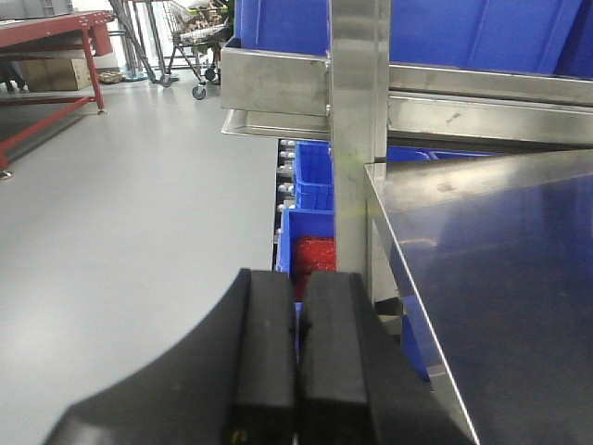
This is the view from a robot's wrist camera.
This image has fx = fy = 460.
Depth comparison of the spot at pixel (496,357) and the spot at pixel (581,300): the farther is the spot at pixel (581,300).
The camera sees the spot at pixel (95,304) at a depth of 61.4 in.
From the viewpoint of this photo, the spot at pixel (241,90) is 22.3 in away.
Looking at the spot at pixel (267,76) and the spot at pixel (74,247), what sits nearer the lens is the spot at pixel (267,76).
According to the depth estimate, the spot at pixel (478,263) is 14.2 in from the camera.
